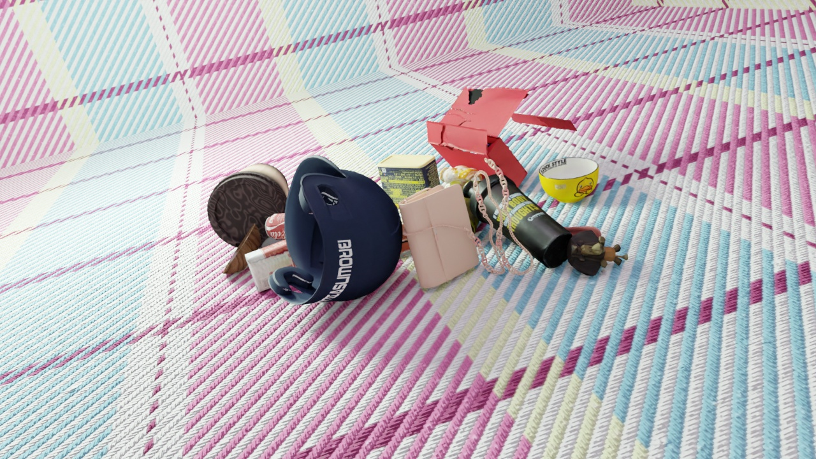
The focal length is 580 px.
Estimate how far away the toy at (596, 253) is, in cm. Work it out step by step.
Endpoints: (567, 255), (627, 255)
Actual size ≈ 9.6 cm
Size in the image = 627 - 567 = 60 px
Distance = focal length · actual size / size in the image = 580 · 9.6 / 60 = 92.8 cm
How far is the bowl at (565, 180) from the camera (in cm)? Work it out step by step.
Endpoints: (539, 178), (598, 178)
Actual size ≈ 12.1 cm
Size in the image = 598 - 539 = 59 px
Distance = focal length · actual size / size in the image = 580 · 12.1 / 59 = 118.9 cm
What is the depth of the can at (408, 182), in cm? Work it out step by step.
Endpoints: (380, 179), (439, 179)
Actual size ≈ 13.4 cm
Size in the image = 439 - 380 = 59 px
Distance = focal length · actual size / size in the image = 580 · 13.4 / 59 = 131.7 cm
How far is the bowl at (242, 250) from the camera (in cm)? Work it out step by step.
Endpoints: (259, 229), (228, 275)
Actual size ≈ 11.4 cm
Size in the image = √((259 - 228)² + (275 - 229)²) = 55 px
Distance = focal length · actual size / size in the image = 580 · 11.4 / 55 = 120.2 cm
